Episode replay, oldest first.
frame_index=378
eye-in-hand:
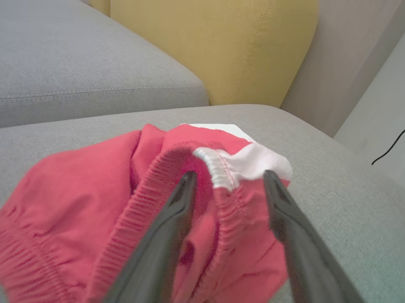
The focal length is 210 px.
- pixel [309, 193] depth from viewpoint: 25.6 centimetres
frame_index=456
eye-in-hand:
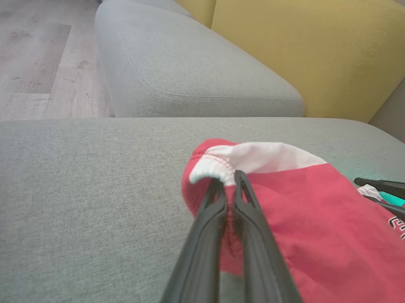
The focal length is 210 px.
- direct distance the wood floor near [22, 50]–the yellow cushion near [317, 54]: 153.8 centimetres
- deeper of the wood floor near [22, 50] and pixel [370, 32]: the wood floor near [22, 50]
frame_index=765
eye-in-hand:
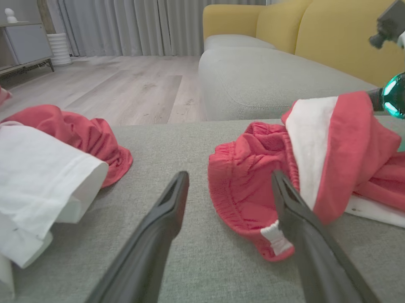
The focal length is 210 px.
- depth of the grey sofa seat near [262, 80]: 62.8 centimetres
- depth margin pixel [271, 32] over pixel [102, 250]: 172.2 centimetres
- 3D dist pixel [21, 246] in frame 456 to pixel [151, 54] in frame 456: 55.2 centimetres
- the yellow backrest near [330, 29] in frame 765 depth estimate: 99.5 centimetres
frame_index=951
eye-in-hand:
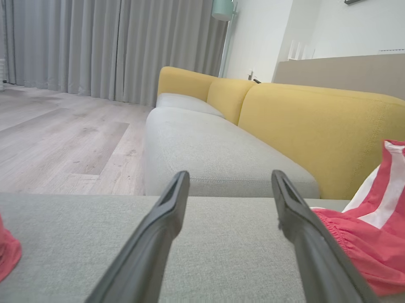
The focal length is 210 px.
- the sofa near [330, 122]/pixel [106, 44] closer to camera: the sofa near [330, 122]
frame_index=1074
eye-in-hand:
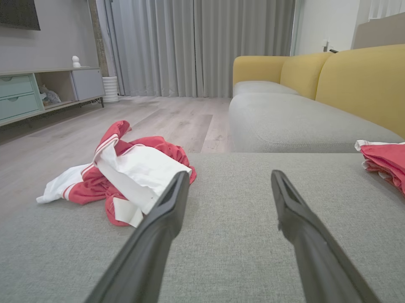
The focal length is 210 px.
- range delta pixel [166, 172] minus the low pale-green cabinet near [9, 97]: -142.9 centimetres
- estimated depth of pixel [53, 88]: 238.7 centimetres
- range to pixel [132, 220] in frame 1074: 25.2 centimetres
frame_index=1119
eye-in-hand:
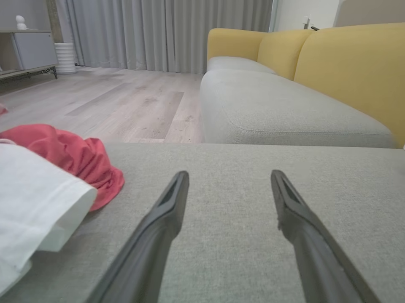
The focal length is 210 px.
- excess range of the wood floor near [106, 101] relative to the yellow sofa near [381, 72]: 117.3 centimetres
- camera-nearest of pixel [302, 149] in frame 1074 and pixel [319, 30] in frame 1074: pixel [302, 149] in frame 1074
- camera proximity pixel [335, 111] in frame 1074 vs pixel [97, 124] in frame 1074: pixel [335, 111] in frame 1074
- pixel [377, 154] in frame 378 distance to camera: 79.4 centimetres
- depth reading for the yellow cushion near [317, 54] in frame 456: 68.4 centimetres
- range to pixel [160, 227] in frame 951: 6.9 centimetres
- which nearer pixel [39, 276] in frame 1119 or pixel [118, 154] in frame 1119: pixel [39, 276] in frame 1119
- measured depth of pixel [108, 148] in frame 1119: 33.2 centimetres
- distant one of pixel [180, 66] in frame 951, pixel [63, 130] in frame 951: pixel [180, 66] in frame 951
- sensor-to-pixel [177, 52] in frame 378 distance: 79.9 centimetres
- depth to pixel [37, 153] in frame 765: 15.8 centimetres
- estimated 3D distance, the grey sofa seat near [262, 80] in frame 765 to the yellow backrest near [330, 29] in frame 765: 72.4 centimetres
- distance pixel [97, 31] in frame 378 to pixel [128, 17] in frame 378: 51.6 centimetres
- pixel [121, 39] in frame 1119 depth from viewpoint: 329.9 centimetres
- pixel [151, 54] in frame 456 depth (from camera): 58.7 centimetres
